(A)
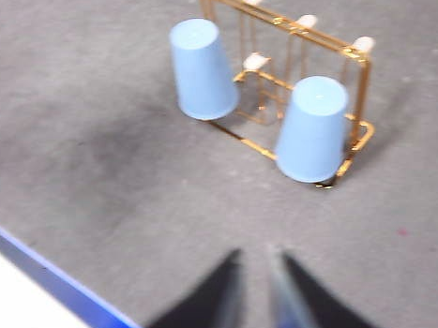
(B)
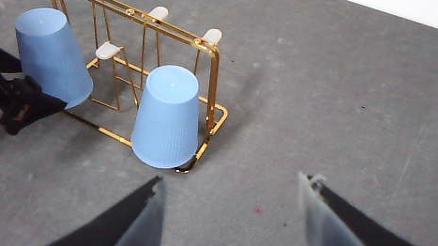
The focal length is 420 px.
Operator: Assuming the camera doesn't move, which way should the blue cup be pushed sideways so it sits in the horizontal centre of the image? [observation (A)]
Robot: left
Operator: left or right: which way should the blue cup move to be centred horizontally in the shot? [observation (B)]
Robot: right
